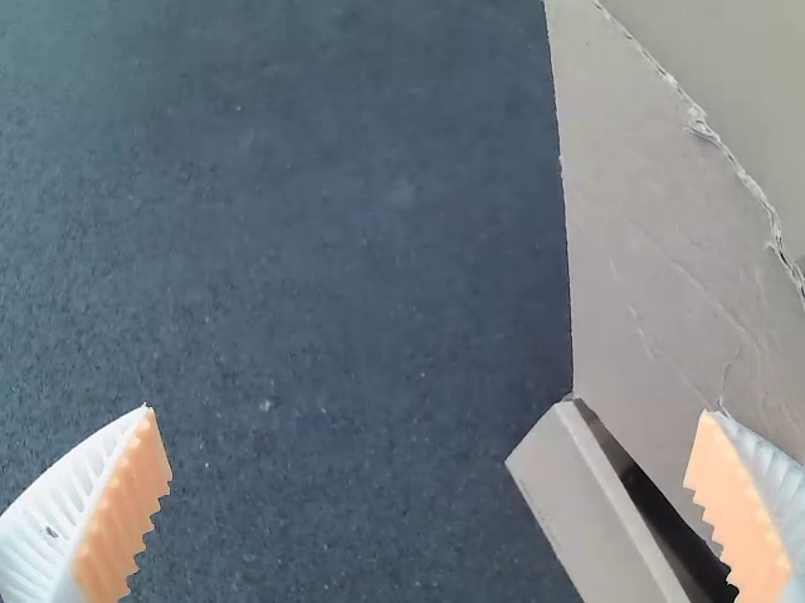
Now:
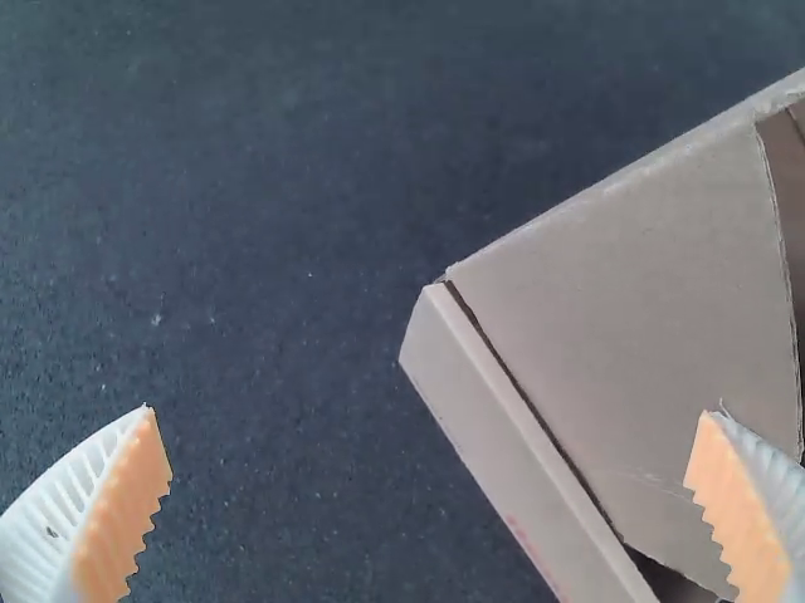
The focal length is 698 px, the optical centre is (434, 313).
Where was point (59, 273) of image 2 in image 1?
[164, 347]
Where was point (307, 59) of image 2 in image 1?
[423, 155]
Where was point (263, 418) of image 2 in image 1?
[370, 509]
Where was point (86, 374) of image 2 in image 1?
[188, 451]
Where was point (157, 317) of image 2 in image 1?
[267, 402]
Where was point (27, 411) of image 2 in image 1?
hidden
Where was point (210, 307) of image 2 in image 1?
[322, 397]
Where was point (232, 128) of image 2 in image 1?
[347, 220]
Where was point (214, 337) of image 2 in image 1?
[325, 427]
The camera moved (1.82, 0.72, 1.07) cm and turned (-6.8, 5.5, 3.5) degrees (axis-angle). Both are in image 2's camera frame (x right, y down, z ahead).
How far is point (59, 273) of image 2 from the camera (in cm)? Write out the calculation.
In image 1: (164, 347)
Lens distortion: too large to triangulate
Depth ≈ 25.9 cm
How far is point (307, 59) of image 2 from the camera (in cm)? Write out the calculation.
In image 1: (423, 155)
Lens distortion: too large to triangulate
Depth ≈ 30.8 cm
